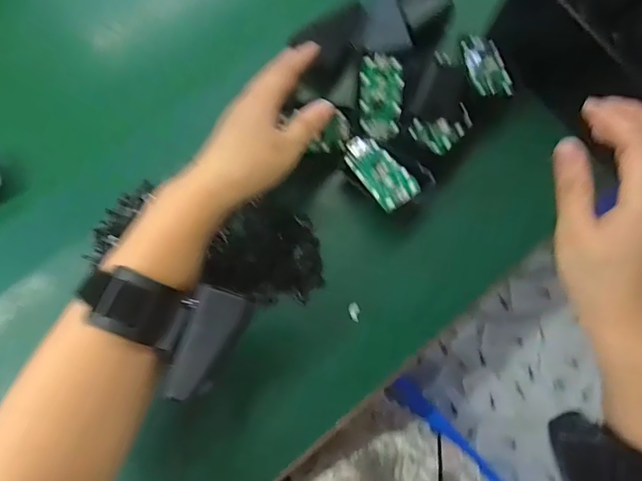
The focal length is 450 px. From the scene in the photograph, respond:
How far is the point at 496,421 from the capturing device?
23.08 inches

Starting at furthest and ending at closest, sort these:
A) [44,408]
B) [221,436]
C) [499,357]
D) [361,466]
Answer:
[499,357] → [361,466] → [221,436] → [44,408]

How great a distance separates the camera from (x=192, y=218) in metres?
0.27

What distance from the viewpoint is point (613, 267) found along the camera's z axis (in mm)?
264

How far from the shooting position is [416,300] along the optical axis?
1.202 ft

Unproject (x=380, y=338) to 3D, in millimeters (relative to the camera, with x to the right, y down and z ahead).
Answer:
(48, 78, 358)

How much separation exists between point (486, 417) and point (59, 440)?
1.681 feet

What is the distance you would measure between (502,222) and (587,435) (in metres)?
0.17

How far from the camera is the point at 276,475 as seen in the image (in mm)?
336

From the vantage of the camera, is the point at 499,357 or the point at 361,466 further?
the point at 499,357

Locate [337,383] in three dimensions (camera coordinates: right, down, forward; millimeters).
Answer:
(13, 111, 352)

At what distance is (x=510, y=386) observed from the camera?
0.59 m

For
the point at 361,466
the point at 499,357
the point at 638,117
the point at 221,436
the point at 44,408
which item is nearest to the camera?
the point at 44,408

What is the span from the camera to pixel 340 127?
37.4 centimetres

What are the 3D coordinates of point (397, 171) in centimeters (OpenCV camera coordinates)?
(6.0, -5.4, 35.2)

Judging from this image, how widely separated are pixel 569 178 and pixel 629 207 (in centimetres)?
3.7

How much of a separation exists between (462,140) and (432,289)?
12.8cm

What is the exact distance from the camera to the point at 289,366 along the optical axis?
0.36 meters

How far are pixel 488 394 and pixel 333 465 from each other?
280 millimetres

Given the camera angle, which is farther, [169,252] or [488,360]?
[488,360]

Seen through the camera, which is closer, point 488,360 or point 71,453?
point 71,453

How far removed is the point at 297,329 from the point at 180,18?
48.8 centimetres

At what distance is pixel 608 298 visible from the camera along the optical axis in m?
0.27
